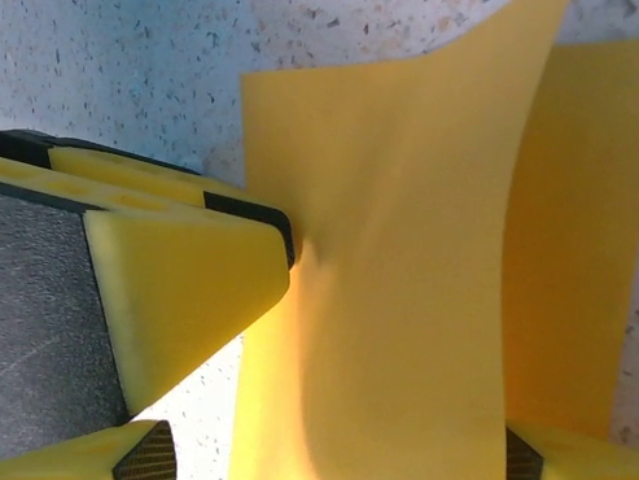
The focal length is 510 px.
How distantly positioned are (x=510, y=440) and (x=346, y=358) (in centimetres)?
4.2

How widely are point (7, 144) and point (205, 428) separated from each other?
0.110 meters

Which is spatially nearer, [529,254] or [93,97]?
[529,254]

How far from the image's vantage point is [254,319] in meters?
0.099

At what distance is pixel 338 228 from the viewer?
11.4cm

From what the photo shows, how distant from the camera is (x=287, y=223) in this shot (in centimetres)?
12.3

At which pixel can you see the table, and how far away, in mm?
(97, 17), 181 mm

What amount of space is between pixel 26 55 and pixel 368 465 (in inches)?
9.06

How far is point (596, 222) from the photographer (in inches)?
3.17

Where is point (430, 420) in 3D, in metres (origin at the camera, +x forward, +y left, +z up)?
(0.099, -0.022, -0.036)

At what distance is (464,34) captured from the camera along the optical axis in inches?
3.56

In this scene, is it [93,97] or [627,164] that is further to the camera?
[93,97]

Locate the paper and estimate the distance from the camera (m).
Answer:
[421, 264], 0.096 m

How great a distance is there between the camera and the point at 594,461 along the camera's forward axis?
0.230ft

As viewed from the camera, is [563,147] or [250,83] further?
[250,83]

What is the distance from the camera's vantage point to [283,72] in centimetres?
12.3

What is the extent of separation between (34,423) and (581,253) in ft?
0.311

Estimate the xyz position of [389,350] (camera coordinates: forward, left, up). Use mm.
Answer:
(104, -14, -23)

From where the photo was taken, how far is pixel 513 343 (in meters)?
0.092
